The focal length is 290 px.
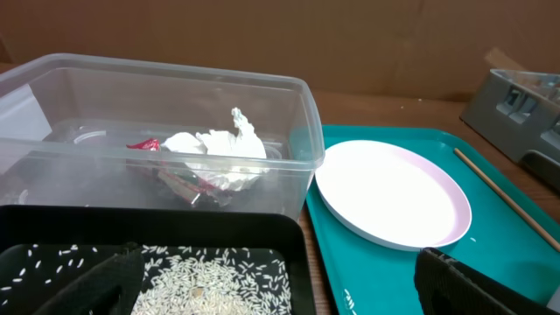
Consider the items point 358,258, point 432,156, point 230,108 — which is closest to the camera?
point 358,258

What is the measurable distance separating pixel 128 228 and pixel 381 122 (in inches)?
17.53

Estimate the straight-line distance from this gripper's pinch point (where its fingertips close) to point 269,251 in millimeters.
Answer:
188

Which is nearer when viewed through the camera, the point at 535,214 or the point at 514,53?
the point at 535,214

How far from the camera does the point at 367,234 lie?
29.2 cm

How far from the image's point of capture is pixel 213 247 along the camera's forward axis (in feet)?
0.887

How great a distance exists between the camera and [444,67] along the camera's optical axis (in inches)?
23.91

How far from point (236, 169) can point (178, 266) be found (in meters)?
0.107

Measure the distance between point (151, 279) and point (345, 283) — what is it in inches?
6.65

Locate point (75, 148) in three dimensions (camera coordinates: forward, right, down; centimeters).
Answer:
(21.0, -15.3, -0.8)

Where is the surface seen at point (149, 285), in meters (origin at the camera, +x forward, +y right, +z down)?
(0.233, -0.109, 0.105)

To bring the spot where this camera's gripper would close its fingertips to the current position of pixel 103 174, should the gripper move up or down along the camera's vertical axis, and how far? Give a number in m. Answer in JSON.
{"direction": "up", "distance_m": 0.021}

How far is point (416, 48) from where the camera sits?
578 mm

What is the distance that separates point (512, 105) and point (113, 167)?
0.603 metres

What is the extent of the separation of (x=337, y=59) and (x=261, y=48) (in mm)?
157

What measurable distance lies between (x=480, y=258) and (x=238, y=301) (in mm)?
257

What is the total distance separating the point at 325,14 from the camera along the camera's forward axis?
1.738 ft

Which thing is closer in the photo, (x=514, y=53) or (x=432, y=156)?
(x=432, y=156)

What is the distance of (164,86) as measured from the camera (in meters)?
0.360

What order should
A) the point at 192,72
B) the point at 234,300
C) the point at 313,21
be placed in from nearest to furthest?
1. the point at 234,300
2. the point at 192,72
3. the point at 313,21

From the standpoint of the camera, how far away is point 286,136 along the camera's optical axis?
402 mm

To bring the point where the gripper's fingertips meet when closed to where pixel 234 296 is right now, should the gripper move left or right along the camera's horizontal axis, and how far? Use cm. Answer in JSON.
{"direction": "left", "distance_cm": 3.7}

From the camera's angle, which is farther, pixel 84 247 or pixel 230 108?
pixel 230 108

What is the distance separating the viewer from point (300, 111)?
13.17 inches

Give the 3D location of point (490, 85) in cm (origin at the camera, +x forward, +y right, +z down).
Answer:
(52.4, 39.1, -13.7)

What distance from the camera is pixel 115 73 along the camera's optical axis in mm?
347

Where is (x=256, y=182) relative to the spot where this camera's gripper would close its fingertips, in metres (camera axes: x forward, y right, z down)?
(0.145, -0.019, -0.014)
